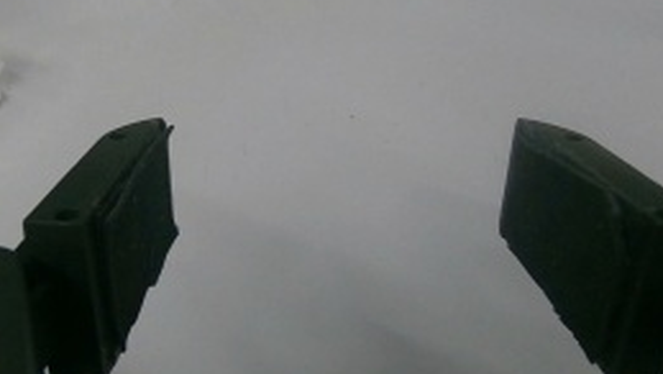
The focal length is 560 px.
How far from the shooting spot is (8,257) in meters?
0.064

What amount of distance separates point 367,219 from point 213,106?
6.9 centimetres

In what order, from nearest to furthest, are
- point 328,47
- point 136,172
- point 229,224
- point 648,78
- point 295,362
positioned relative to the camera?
point 136,172 < point 295,362 < point 229,224 < point 648,78 < point 328,47

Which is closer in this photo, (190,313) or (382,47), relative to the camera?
(190,313)

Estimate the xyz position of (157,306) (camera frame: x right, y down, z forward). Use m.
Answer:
(-0.044, 0.030, 0.140)

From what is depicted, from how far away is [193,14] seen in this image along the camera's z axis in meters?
0.222

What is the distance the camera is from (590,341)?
0.082 m

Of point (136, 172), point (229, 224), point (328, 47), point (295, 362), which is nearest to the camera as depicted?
point (136, 172)

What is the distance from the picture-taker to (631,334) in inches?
2.99

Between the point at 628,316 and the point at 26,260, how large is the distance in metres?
0.076

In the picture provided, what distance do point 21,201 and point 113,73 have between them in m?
0.061

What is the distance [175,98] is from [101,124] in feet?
0.087

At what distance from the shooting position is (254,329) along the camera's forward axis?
0.441 ft

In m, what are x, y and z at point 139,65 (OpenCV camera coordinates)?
(-0.073, -0.046, 0.203)

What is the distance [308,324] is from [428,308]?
0.093 ft

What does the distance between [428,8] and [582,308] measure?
0.150m

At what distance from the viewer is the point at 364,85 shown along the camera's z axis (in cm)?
18.4

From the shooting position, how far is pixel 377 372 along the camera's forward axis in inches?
4.96

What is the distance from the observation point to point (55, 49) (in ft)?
0.706

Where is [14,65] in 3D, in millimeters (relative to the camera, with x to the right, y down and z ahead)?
(-128, -49, 211)

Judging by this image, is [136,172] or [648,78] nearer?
[136,172]

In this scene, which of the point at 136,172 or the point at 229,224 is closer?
the point at 136,172

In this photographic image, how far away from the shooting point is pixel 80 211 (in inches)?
2.59
